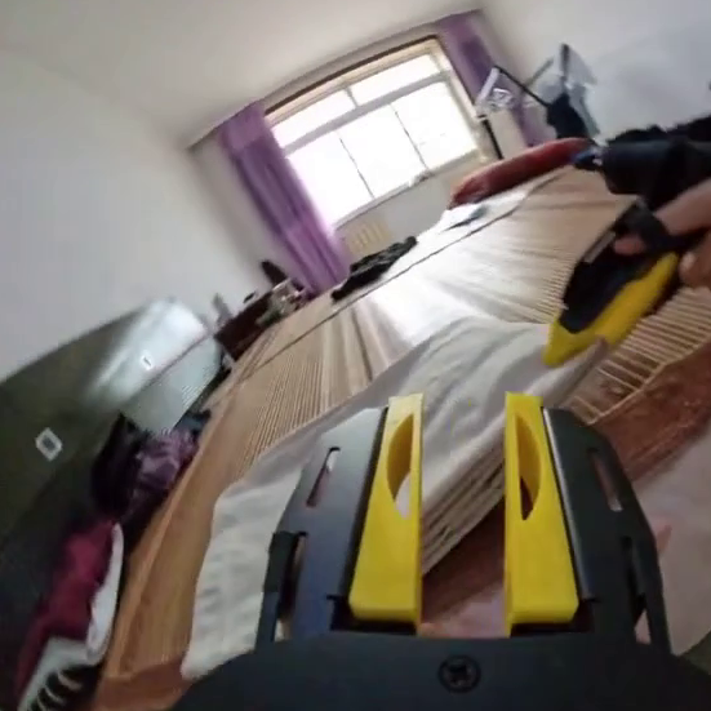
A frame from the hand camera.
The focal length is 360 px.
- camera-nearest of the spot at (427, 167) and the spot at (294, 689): the spot at (294, 689)
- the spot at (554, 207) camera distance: 0.99 m
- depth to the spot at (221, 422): 1.11 m
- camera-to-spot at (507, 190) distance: 1.65 m
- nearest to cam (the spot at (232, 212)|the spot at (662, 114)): the spot at (662, 114)
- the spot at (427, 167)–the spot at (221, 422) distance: 4.55 m
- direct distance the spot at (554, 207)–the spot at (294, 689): 1.25 m
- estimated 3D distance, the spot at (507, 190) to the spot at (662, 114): 2.16 m
